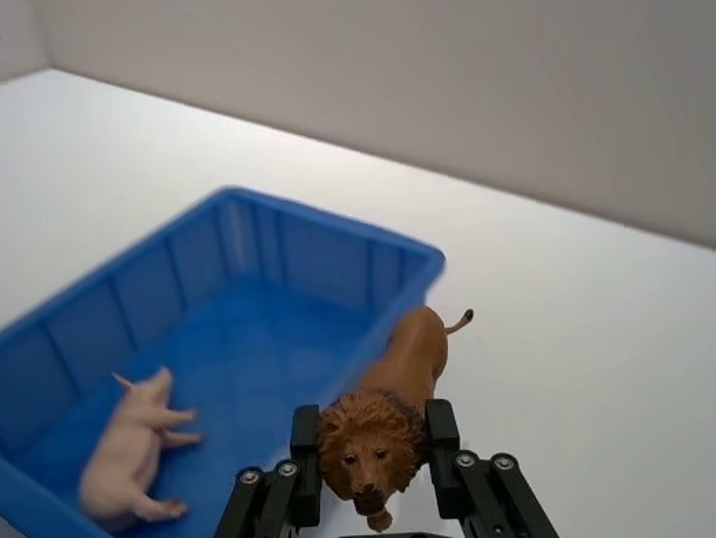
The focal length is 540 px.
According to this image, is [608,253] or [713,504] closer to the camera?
[713,504]

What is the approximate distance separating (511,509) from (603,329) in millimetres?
290

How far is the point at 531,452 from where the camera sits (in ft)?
1.001

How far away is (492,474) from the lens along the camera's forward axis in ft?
0.467

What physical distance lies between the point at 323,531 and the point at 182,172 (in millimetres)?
424

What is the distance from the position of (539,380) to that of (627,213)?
240 mm

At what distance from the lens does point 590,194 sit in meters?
0.514

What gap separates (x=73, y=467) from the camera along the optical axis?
29.2 centimetres

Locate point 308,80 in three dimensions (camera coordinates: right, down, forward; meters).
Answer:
(-0.056, -0.211, 0.612)

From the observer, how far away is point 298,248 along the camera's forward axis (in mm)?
390

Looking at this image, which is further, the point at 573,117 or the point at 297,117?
the point at 297,117

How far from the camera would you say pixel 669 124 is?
1.473ft

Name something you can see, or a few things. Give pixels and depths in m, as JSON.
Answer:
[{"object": "box", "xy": [333, 219], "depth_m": 0.368}, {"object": "pig", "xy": [128, 449], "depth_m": 0.267}, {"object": "lion", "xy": [408, 365], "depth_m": 0.184}]

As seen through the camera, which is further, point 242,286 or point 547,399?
point 242,286

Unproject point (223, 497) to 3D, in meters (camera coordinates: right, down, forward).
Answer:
(-0.071, 0.121, 0.283)

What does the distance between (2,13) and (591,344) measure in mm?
864

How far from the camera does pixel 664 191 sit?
47.8cm

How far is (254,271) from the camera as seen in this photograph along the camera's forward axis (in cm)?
42.4
